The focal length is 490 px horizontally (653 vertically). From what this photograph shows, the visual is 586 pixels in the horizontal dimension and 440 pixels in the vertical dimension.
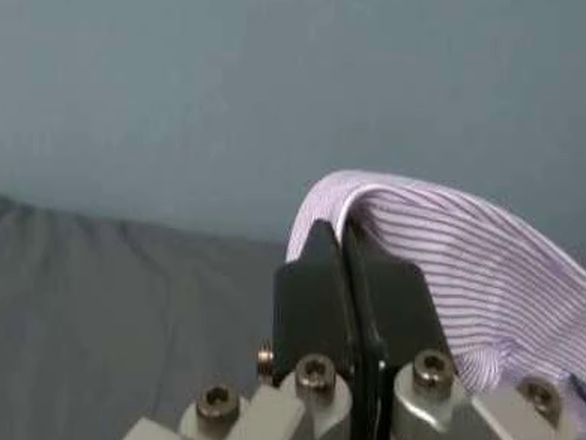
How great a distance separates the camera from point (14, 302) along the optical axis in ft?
1.612

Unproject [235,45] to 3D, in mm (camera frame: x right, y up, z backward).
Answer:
(-59, 134, -508)

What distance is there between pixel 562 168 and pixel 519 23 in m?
0.149

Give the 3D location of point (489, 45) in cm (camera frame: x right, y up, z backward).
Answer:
(19.5, 12.9, -49.1)

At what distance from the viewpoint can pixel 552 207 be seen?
0.573 m

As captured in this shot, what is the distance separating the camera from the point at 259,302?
0.532 metres

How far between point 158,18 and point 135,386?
0.273 m

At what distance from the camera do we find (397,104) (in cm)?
52.6

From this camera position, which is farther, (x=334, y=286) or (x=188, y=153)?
(x=188, y=153)

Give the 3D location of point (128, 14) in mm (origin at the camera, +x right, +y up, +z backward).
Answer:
(-166, 155, -499)

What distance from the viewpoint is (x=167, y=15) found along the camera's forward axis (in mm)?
497

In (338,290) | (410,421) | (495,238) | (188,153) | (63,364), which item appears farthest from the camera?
(188,153)

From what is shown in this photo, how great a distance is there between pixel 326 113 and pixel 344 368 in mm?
452

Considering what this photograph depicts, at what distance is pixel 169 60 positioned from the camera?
1.704 feet

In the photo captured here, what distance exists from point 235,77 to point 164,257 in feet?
0.578

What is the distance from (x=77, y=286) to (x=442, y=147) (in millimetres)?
415

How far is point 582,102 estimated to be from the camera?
0.511 metres

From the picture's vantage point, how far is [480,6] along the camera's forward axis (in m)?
0.473

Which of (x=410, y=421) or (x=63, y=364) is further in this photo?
(x=63, y=364)

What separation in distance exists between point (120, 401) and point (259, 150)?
0.254 m

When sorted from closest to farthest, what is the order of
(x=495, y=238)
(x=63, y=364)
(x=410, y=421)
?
1. (x=410, y=421)
2. (x=495, y=238)
3. (x=63, y=364)

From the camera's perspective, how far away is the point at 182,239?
0.597 m
